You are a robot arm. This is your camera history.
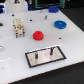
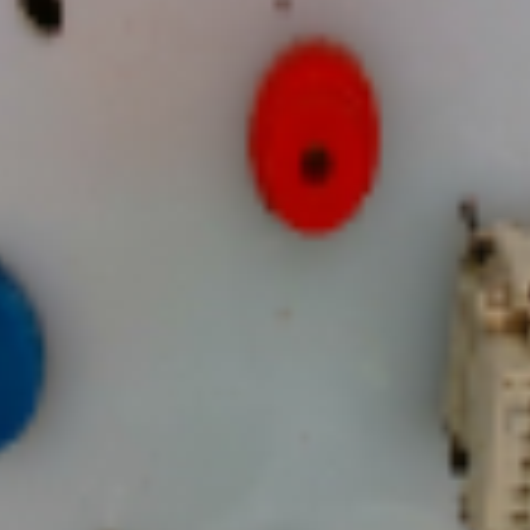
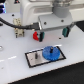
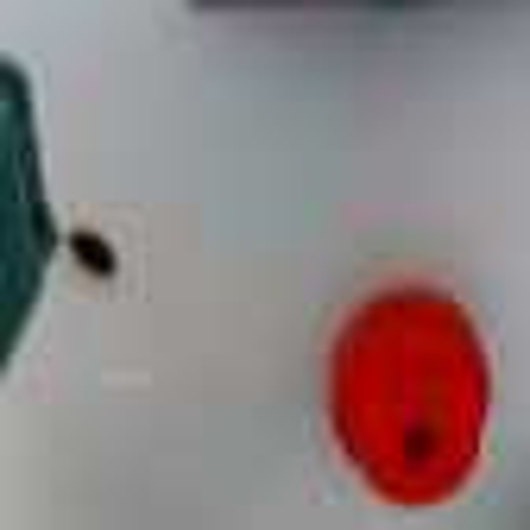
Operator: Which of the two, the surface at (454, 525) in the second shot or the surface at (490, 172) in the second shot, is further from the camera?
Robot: That would be the surface at (454, 525) in the second shot.
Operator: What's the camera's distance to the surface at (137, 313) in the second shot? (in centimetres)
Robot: Maybe 26.5 cm.
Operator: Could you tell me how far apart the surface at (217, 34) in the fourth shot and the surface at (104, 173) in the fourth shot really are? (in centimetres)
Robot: ~8.3 cm
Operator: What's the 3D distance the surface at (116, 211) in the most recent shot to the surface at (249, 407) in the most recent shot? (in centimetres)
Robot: My estimate is 12.4 cm.
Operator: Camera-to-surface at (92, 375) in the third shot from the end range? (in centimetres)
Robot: Looks like 27.2 cm.
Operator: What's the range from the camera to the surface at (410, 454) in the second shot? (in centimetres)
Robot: 27.2 cm or so.
